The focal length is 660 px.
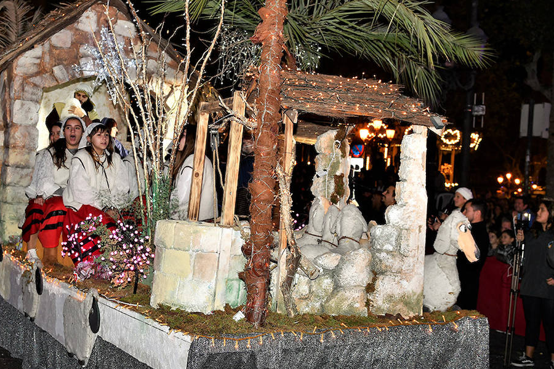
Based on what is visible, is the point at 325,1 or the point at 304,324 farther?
the point at 325,1

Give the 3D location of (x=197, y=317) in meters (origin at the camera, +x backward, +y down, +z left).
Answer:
(-4.76, 0.97, 0.58)

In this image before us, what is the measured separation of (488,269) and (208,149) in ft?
14.7

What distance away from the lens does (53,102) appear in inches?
416

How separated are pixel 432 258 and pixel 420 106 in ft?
4.90

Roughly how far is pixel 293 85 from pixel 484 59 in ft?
8.92

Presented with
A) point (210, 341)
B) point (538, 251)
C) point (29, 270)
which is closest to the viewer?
point (210, 341)

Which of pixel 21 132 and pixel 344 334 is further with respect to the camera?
pixel 21 132

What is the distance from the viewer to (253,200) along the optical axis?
5.00m

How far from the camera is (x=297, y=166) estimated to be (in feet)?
55.2

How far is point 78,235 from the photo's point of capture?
6.33m

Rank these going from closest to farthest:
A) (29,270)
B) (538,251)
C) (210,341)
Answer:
(210,341) < (29,270) < (538,251)

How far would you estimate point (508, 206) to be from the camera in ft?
44.4

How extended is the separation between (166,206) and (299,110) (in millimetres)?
1837

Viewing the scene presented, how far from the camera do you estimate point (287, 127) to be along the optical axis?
18.5 feet

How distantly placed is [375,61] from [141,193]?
3144 mm

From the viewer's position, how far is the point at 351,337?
16.8 feet

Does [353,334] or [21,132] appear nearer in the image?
[353,334]

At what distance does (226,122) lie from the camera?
6390 mm

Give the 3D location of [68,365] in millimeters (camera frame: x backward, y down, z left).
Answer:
(-5788, 1613, 1864)

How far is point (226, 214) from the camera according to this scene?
514cm

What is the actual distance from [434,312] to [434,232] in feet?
16.9

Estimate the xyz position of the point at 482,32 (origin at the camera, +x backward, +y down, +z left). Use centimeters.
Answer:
(-1231, -281, -377)
